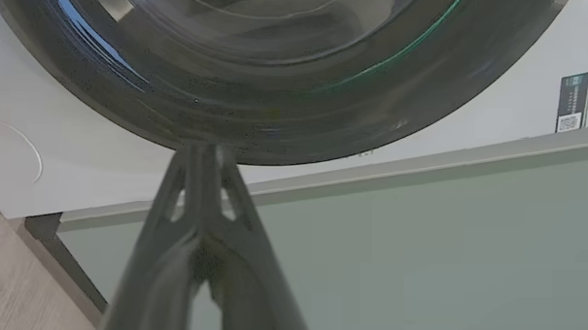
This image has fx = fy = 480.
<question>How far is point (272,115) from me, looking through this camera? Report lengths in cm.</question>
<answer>Its depth is about 45.5cm.</answer>
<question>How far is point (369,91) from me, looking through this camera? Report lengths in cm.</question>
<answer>Its depth is about 44.2cm.</answer>
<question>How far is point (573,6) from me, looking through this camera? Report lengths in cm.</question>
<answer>Its depth is about 42.0cm.</answer>
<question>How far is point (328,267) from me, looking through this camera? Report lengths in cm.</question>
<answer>Its depth is about 66.1cm.</answer>
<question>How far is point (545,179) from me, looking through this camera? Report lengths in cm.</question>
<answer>Its depth is about 55.2cm.</answer>
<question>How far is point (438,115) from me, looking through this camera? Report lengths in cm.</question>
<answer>Its depth is about 44.6cm.</answer>
